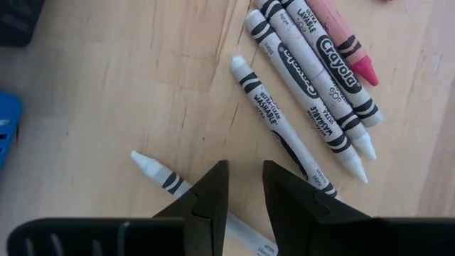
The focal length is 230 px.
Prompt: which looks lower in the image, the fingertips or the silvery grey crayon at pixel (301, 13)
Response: the fingertips

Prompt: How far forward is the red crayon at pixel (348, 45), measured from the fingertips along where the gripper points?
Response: 9 millimeters

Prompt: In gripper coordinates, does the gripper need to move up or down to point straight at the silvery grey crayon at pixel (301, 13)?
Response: up

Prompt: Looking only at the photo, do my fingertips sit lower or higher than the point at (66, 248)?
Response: higher

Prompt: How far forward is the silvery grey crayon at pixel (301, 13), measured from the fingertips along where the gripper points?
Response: 13 millimeters

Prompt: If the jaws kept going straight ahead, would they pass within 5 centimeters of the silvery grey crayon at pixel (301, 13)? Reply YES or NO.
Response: NO

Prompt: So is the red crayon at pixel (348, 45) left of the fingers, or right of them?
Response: right

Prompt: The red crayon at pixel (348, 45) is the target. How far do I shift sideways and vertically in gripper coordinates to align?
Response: right: 42 millimeters and up: 55 millimeters

